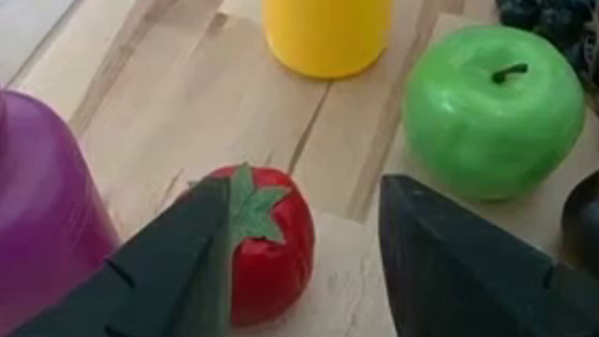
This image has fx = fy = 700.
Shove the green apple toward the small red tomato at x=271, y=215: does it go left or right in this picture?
left
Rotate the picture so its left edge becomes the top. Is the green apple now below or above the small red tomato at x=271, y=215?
below
